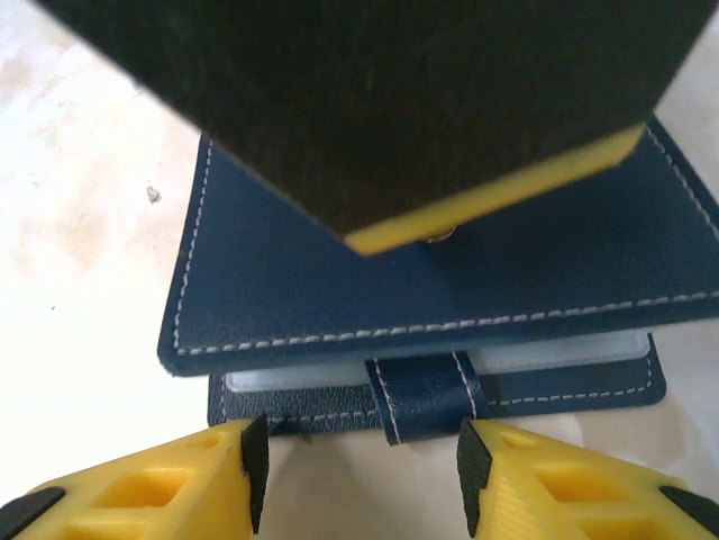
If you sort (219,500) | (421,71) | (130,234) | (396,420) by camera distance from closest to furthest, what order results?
(421,71) → (219,500) → (396,420) → (130,234)

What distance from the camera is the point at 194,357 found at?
7.7cm

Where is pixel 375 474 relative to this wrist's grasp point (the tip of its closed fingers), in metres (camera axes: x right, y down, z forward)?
(0.003, 0.010, 0.006)

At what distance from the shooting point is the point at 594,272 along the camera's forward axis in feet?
0.256

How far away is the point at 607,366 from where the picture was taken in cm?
10.1

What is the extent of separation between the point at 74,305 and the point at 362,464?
0.084 metres

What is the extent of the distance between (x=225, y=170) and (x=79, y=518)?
7.0 cm

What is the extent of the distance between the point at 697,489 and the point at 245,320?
10.5 centimetres

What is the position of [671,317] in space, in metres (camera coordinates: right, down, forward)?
(0.052, 0.007, 0.073)

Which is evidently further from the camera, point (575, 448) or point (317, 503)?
point (317, 503)

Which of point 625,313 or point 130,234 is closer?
point 625,313

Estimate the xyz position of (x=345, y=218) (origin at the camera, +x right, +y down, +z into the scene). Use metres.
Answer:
(-0.002, -0.006, 0.047)

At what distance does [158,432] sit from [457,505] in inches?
2.80

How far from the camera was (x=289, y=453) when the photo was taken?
10.2 centimetres

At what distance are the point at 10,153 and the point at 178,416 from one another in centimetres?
9.4

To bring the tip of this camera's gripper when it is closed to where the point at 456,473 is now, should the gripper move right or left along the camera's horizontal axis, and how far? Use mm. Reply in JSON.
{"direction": "right", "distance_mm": 21}

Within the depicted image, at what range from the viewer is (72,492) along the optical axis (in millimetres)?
63

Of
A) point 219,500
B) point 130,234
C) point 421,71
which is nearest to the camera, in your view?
point 421,71

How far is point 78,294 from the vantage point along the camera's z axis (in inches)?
4.52

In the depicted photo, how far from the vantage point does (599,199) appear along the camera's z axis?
86mm

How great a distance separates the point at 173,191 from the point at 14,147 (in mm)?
52

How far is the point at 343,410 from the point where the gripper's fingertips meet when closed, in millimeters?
10

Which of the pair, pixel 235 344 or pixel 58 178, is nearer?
pixel 235 344

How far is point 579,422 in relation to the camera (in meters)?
0.102

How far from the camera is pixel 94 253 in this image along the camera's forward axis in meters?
0.118

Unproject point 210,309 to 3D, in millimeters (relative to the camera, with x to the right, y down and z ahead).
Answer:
(-27, 6, 81)

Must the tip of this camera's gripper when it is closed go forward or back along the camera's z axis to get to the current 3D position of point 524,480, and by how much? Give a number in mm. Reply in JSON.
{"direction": "back", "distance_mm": 28}
